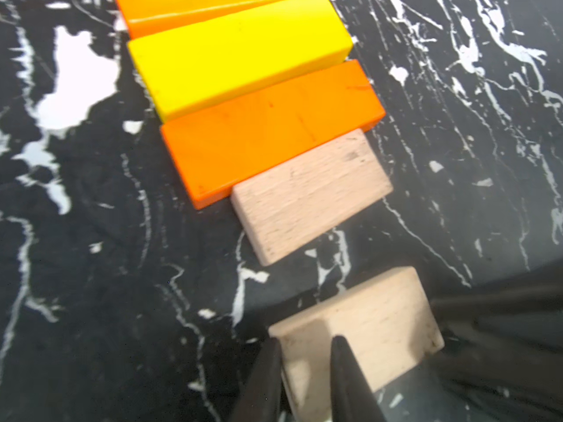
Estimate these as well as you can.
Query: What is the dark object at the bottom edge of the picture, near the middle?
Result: It looks like the dark fingers of the gripper.
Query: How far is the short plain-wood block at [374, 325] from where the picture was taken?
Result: About 9.8 cm.
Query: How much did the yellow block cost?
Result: Can't tell from the photo
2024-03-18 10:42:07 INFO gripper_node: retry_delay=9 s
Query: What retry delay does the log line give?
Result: 9 s
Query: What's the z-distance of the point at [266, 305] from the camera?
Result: About 11.5 cm.
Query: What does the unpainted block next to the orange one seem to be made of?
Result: Wood
